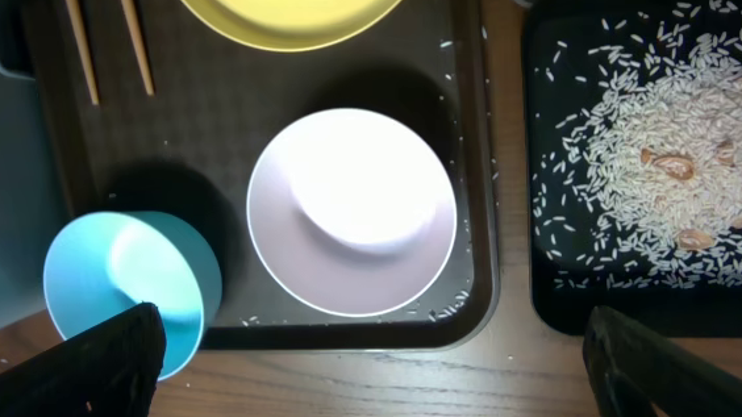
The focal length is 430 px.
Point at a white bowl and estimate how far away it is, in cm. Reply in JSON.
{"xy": [353, 208], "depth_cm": 28.1}
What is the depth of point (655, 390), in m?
0.072
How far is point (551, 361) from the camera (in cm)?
28.3
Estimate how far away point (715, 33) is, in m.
0.229
